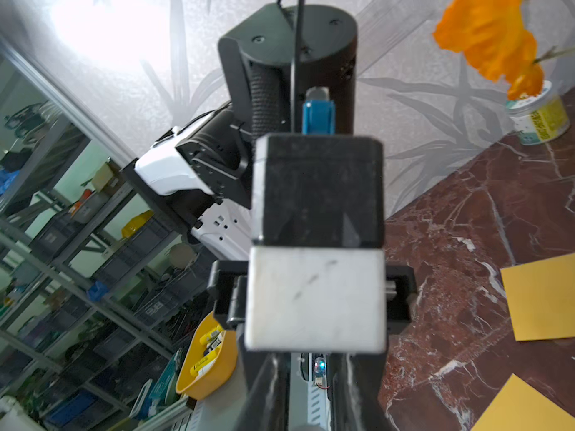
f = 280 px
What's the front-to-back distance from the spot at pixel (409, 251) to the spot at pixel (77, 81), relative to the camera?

Approximately 5.3 in

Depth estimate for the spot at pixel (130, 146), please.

Approximately 30.3 in

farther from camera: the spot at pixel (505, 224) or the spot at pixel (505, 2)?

The spot at pixel (505, 224)

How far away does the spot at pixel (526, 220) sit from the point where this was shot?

Approximately 16.9 in

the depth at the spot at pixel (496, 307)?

Approximately 14.9 in

